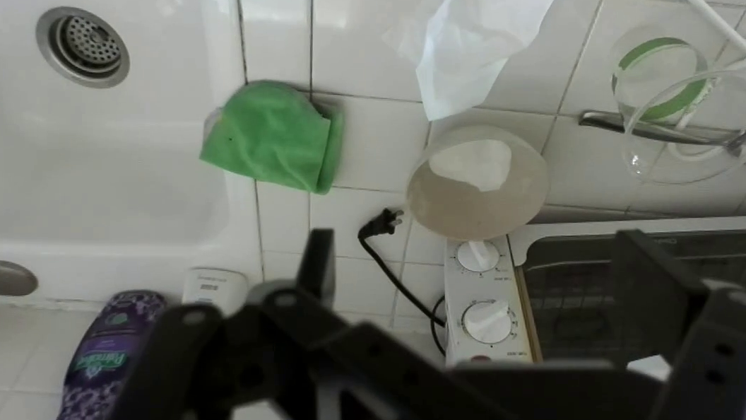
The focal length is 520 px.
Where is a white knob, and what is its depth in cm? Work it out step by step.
Pixel: (487, 319)
Endpoints: (483, 302), (492, 343)
Apparent span = sqrt((492 - 483)^2 + (343 - 302)^2) = 42 px
Real span: about 3.4 cm
Depth = focal length * real span / apparent span = 520 * 3.4 / 42 = 42.1 cm
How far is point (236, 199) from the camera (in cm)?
55.1
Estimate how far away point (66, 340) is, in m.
0.664
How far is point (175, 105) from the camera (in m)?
0.704
